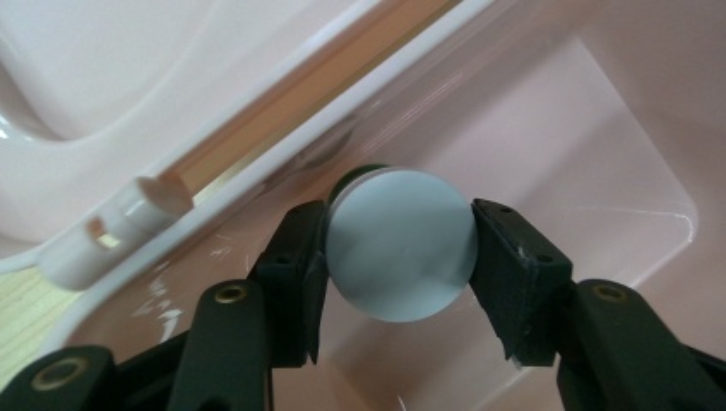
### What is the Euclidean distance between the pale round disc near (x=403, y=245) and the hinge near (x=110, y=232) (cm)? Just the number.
6.2

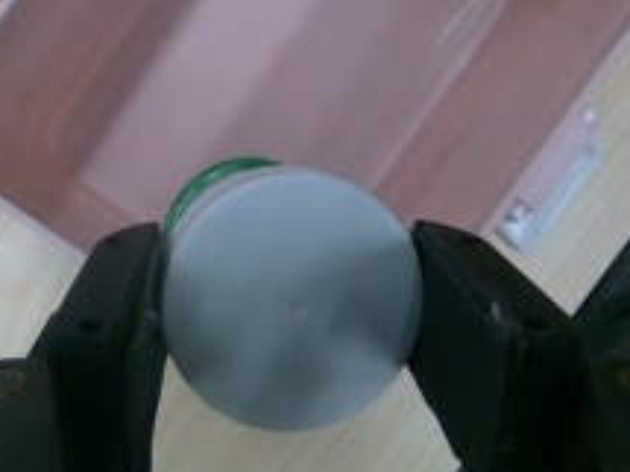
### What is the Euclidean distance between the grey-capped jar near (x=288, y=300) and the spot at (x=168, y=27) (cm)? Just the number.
24.0

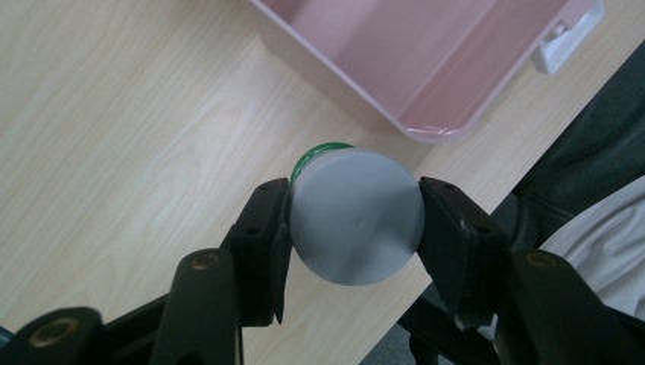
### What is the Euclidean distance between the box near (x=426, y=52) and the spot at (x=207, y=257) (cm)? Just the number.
27.6

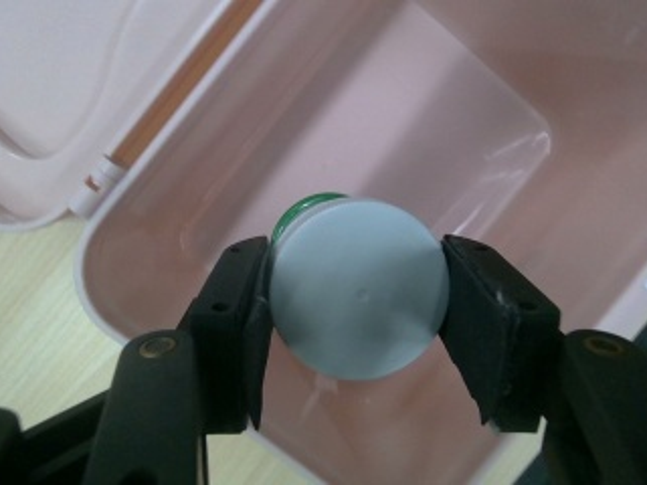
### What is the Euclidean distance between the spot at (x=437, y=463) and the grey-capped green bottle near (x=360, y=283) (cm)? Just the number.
11.6

